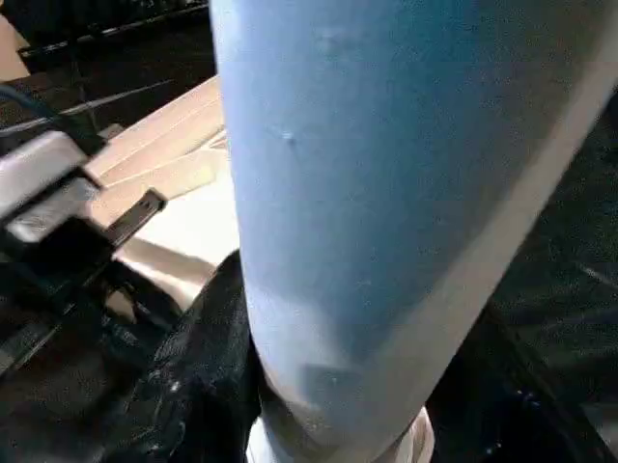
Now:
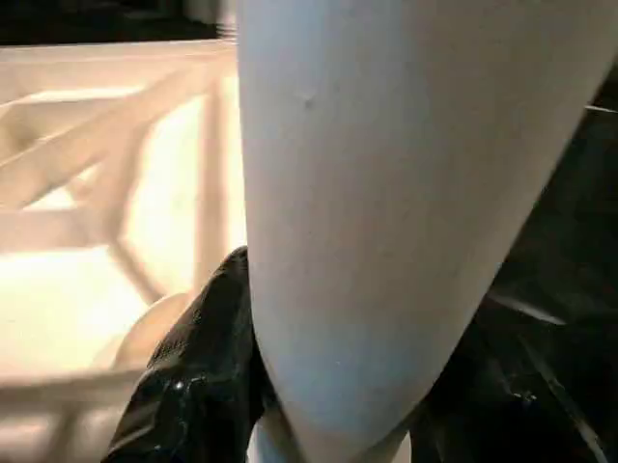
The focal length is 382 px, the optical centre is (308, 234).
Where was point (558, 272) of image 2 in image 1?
out of view
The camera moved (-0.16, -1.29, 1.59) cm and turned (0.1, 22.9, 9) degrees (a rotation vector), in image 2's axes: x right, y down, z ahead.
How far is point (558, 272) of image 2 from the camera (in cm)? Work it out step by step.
Match in image 1: out of view, so can't triangulate
Depth by eye ≈ 26.5 cm
